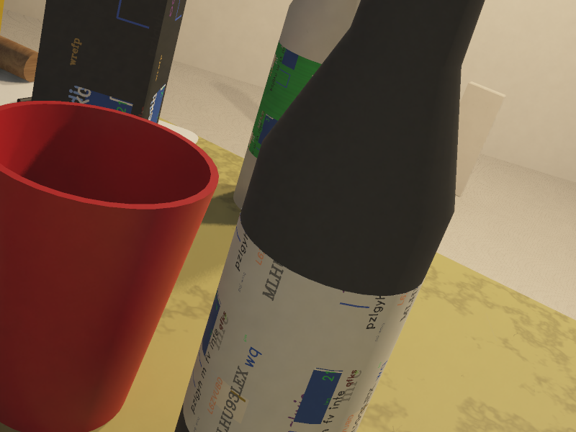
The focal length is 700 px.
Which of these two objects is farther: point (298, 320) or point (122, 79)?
point (122, 79)

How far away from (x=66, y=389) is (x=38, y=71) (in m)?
0.26

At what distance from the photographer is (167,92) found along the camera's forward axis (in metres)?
3.05

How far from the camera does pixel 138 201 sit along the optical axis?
0.29m

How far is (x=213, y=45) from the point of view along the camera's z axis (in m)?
3.49

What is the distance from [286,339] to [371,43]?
0.277 feet

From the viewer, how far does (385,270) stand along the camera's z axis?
190mm

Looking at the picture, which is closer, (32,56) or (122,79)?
(122,79)

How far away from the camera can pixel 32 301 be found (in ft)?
0.75

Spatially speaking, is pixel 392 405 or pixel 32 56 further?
pixel 32 56

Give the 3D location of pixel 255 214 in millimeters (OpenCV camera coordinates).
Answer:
(-9, -1, 199)

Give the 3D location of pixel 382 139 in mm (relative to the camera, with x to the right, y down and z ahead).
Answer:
(24, -20, 179)

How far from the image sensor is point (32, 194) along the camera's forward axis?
0.684 feet

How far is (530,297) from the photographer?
7.542 ft

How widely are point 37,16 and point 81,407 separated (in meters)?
3.55

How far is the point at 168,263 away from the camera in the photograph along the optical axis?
0.788 ft

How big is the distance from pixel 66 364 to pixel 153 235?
2.36 inches
